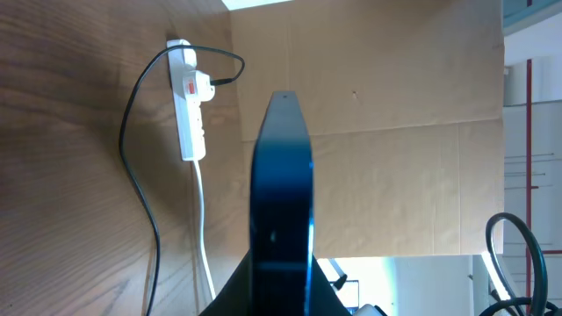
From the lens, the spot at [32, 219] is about 0.232 meters away.
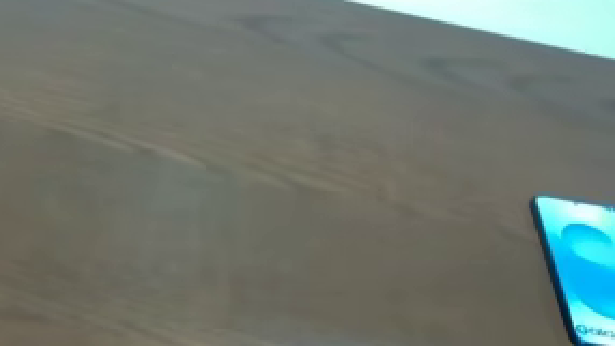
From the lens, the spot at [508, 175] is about 0.670 meters away.
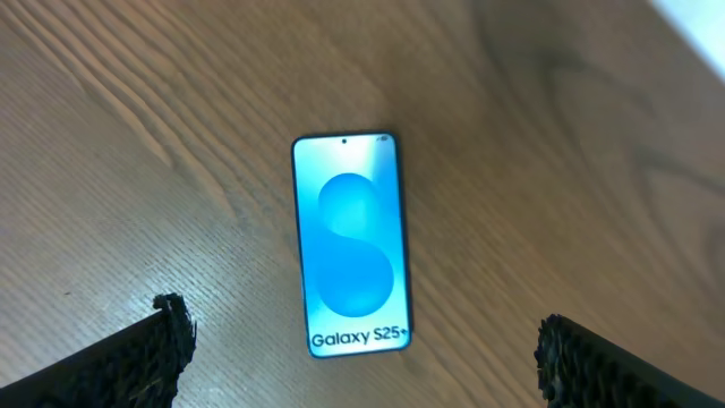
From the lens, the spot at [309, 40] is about 0.264 meters away.
